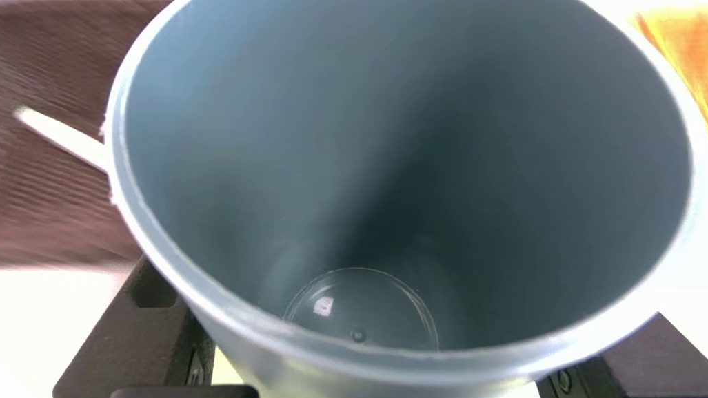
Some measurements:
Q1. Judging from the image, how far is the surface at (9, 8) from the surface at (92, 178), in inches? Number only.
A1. 5.3

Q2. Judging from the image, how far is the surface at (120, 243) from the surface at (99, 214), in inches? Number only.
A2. 1.1

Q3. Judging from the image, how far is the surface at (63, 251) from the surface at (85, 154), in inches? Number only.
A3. 2.9

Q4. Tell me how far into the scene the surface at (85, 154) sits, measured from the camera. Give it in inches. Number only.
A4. 12.4

